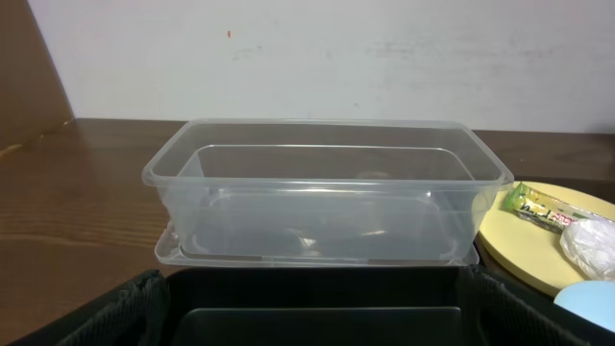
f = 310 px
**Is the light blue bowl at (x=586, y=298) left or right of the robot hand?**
right

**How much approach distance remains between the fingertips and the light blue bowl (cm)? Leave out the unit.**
9.3

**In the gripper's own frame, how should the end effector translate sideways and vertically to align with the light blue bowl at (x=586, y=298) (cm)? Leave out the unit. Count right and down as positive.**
20.3, 10.9

